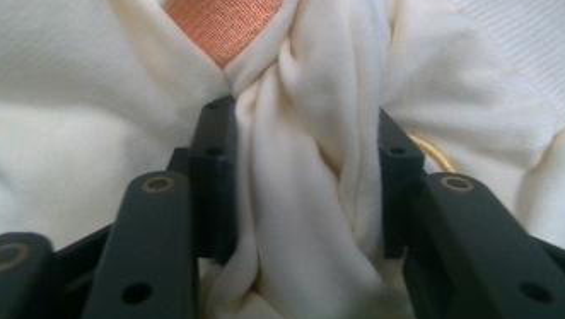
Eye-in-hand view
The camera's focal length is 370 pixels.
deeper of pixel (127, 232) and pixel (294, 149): Pixel (294, 149).
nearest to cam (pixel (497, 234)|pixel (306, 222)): Pixel (497, 234).
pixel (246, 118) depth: 10 cm.
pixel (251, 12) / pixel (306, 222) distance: 6 cm.
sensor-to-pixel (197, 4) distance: 10 cm.
